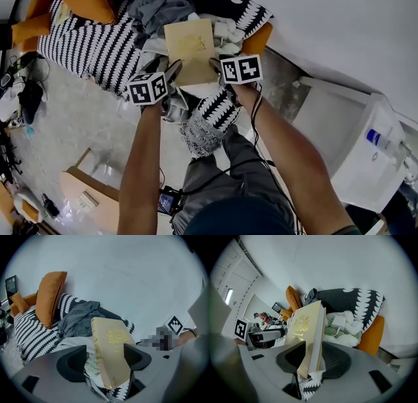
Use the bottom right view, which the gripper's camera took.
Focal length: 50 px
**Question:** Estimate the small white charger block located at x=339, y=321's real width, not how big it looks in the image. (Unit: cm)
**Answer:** Probably around 4.6 cm.

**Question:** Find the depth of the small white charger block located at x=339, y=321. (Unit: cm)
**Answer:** 17.8 cm from the camera.

